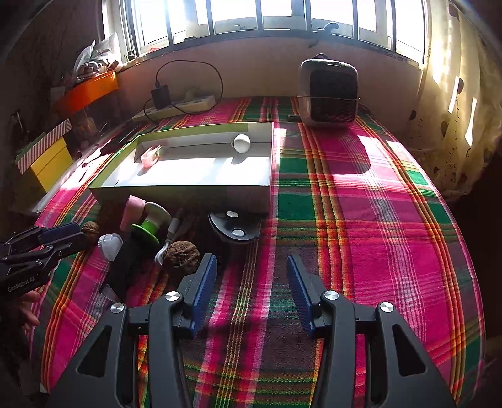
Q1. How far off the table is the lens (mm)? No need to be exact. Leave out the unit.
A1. 142

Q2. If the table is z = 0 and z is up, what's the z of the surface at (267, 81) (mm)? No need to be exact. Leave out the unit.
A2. 50

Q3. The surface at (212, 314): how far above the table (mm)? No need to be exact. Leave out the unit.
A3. 0

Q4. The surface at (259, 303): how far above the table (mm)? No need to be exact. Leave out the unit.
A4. 0

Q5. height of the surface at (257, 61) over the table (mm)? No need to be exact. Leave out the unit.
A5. 114

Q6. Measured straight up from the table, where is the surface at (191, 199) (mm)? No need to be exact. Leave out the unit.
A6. 18

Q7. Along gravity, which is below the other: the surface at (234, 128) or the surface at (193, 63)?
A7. surface at (234, 128)

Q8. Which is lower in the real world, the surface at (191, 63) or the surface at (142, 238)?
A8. surface at (142, 238)

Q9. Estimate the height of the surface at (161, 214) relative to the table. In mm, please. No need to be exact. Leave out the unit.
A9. 23

